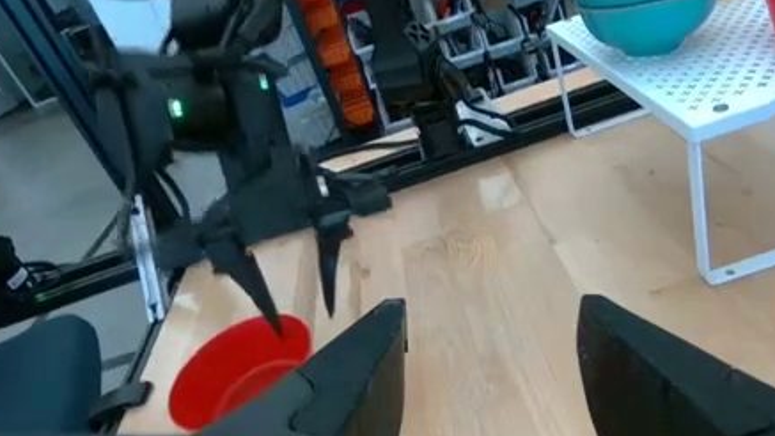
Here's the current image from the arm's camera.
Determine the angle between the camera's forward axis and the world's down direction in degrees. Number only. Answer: 62
